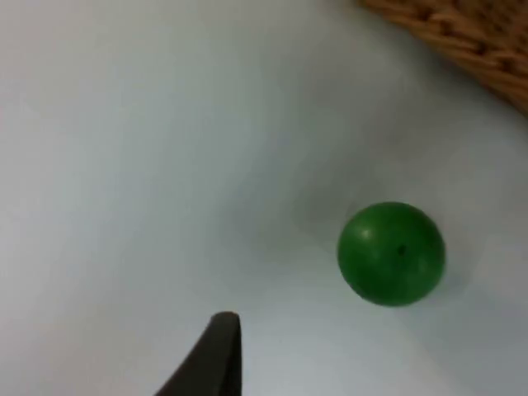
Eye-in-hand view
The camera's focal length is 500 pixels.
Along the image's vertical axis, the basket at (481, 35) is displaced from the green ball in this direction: up.
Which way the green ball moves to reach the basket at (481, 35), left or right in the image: right.
